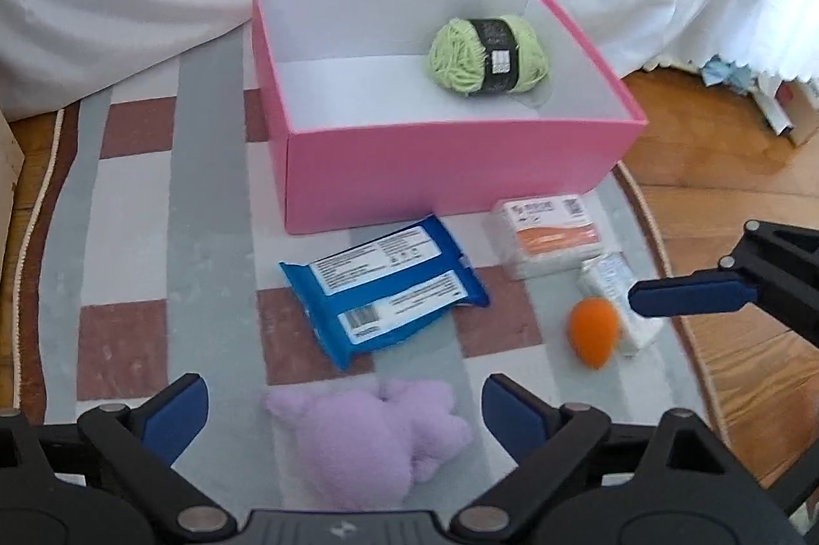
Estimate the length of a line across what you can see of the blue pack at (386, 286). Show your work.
Actual span ≈ 7.0 cm
Edge pixels: (367, 243), (408, 336)
Span in pixels = sqrt((408 - 367)^2 + (336 - 243)^2) = 102 px
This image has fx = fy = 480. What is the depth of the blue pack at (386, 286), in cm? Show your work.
Depth = focal length * actual span / span in pixels = 480 * 7.0 / 102 = 32.9 cm
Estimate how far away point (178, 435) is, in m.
0.116
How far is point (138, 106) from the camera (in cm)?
39.8
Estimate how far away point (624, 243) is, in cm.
39.3
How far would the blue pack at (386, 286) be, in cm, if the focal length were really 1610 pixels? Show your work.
Depth = focal length * actual span / span in pixels = 1610 * 7.0 / 102 = 110.5 cm
